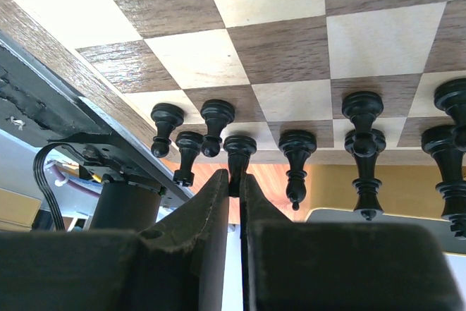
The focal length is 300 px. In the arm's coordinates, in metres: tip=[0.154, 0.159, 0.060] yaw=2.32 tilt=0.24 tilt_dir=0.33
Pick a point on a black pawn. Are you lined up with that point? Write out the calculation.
Black pawn: at (239, 149)
Where the gripper would land: (239, 135)
Gap right in the image ~ 0.001 m
Gap up in the image ~ -0.006 m
Image right, in the arm's axes = (cos(yaw), sin(yaw)) = (cos(2.32), sin(2.32)) = (-0.681, 0.732)
Image up, in the arm's axes = (-sin(yaw), cos(yaw)) = (-0.732, -0.681)
Move = gap right * image right + gap up * image up = 0.001 * (-0.681, 0.732) + (-0.006) * (-0.732, -0.681) = (0.004, 0.005) m
Target = tip + move = (0.154, 0.159) + (0.004, 0.005) = (0.158, 0.164) m
Distance to move = sqrt(0.004**2 + 0.005**2) = 0.006 m
Lined up (within 0.02 m)? 0.006 < 0.02, so yes
